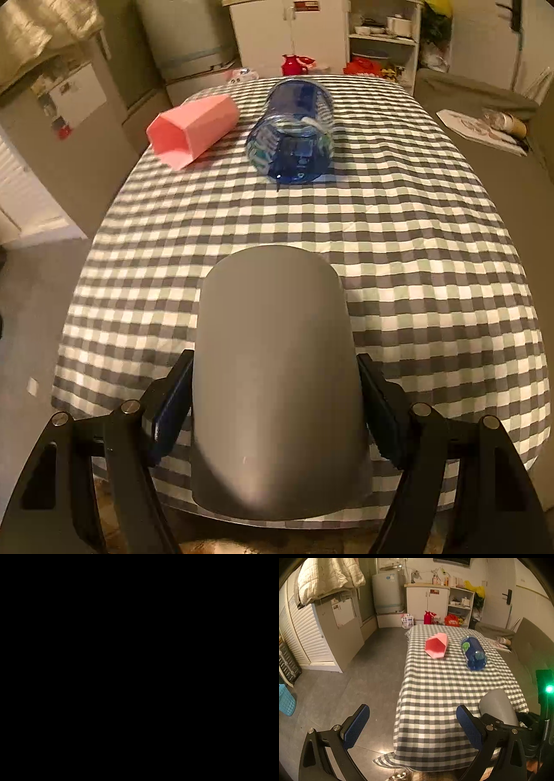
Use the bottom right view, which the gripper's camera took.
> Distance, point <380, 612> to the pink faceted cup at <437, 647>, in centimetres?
176.0 centimetres
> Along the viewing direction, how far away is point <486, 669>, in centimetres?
28.3 centimetres
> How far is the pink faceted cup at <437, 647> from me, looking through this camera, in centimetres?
31.7 centimetres
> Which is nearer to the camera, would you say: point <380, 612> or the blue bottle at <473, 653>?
the blue bottle at <473, 653>
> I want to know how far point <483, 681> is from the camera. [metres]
0.250 metres
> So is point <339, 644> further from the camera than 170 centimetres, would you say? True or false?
false
